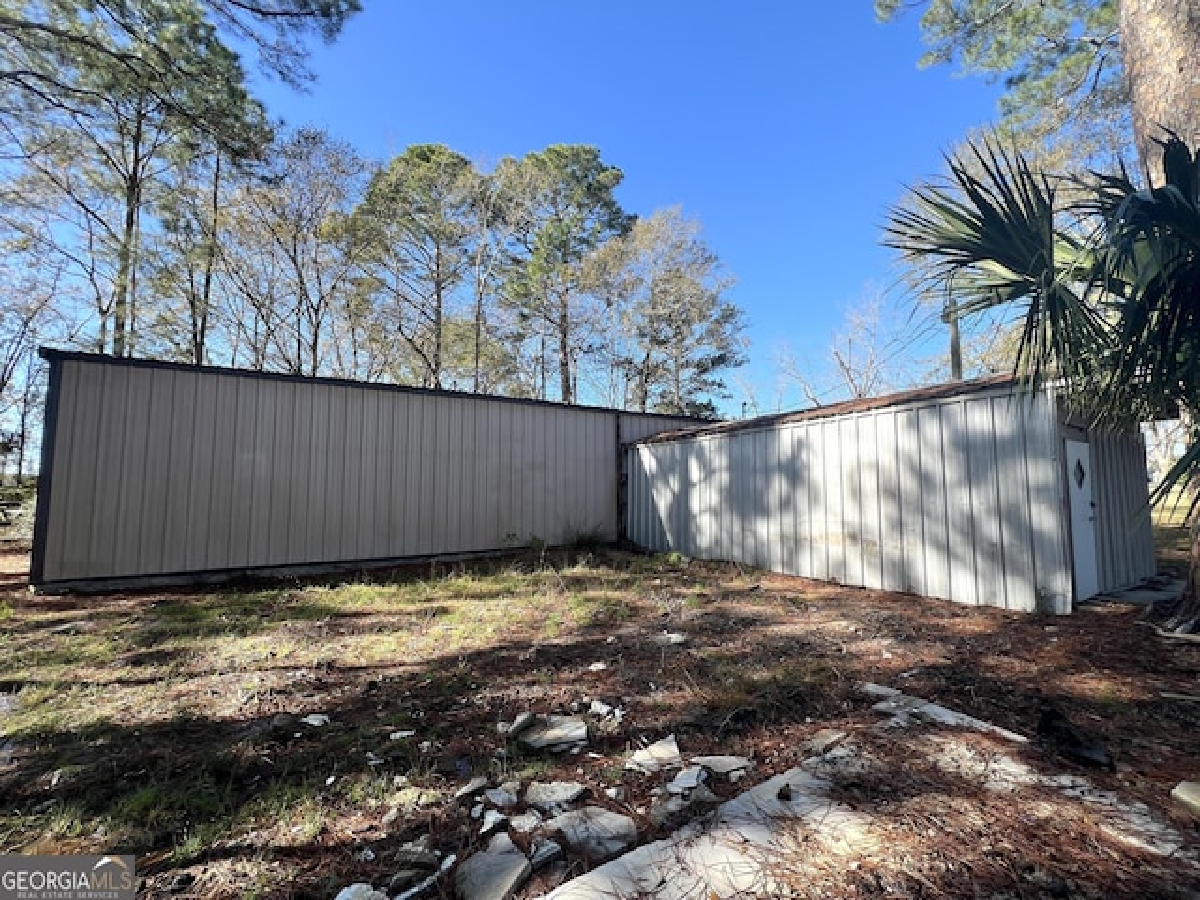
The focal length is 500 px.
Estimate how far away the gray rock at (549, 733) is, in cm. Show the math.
Opposite edges: (518, 736), (588, 736)
Physical size ≈ 31.5 cm
Apparent size = 588 - 518 = 70 px
Depth = focal length · physical size / apparent size = 500 · 31.5 / 70 = 225.0 cm
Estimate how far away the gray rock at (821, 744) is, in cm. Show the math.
Opposite edges: (805, 753), (842, 731)
Physical size ≈ 18.6 cm
Apparent size = √((842 - 805)² + (753 - 731)²) = 43 px
Depth = focal length · physical size / apparent size = 500 · 18.6 / 43 = 216.3 cm
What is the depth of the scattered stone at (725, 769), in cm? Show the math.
Opposite edges: (694, 757), (746, 775)
Physical size ≈ 21.7 cm
Apparent size = √((746 - 694)² + (775 - 757)²) = 55 px
Depth = focal length · physical size / apparent size = 500 · 21.7 / 55 = 197.3 cm
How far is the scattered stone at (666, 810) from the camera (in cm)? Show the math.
Opposite edges: (649, 820), (687, 797)
Physical size ≈ 15.2 cm
Apparent size = √((687 - 649)² + (820 - 797)²) = 44 px
Depth = focal length · physical size / apparent size = 500 · 15.2 / 44 = 172.7 cm
